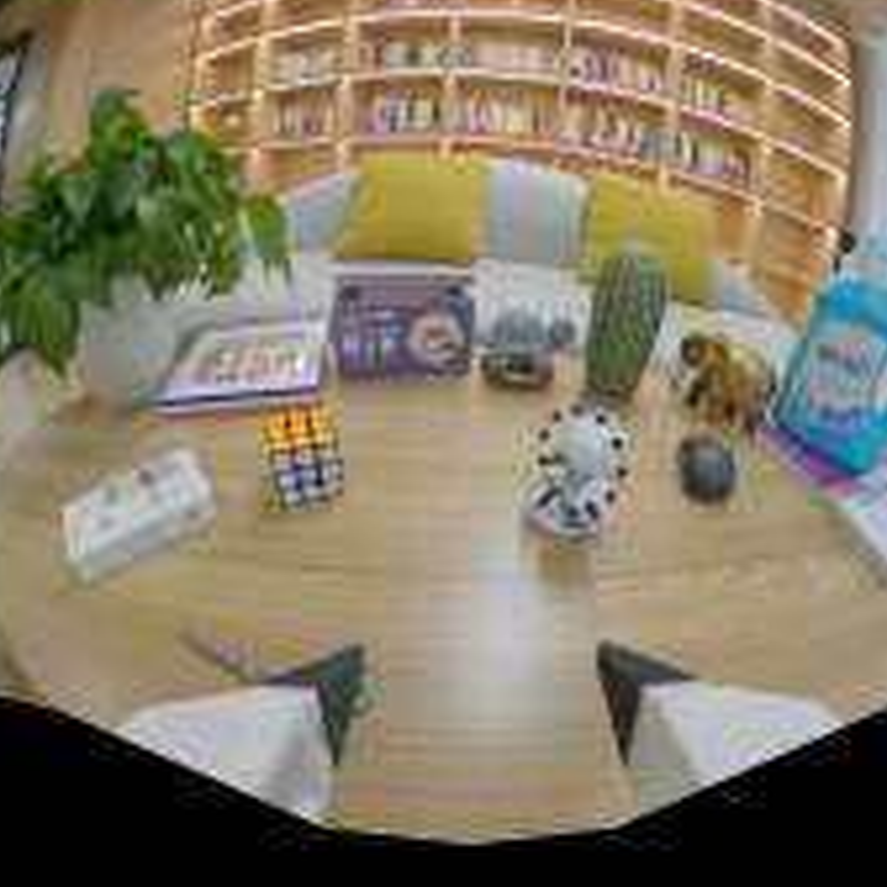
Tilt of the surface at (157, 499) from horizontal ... 1 degree
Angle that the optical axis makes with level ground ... 36 degrees
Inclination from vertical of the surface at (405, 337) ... 3 degrees
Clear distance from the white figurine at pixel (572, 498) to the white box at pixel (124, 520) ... 25 centimetres
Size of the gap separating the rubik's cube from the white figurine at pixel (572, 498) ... 15 centimetres
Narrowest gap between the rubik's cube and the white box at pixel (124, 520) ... 5 centimetres
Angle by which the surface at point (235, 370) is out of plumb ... 89 degrees
